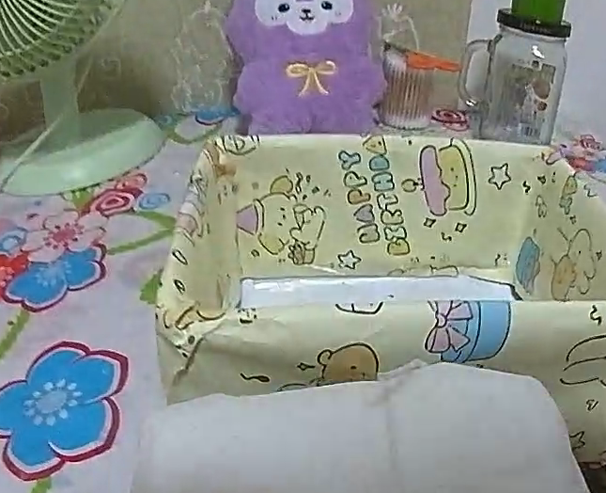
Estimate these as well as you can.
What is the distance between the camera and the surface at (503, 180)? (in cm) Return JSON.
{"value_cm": 31.3}
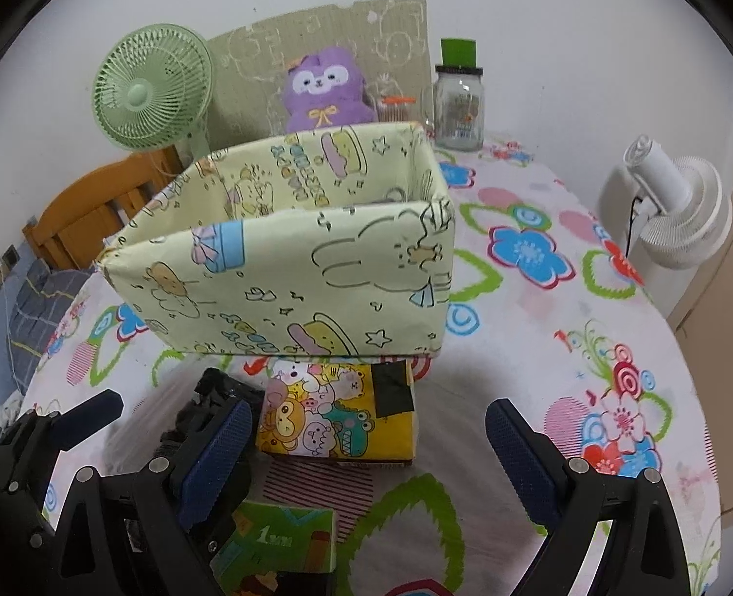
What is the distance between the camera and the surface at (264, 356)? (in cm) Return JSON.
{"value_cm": 18.6}
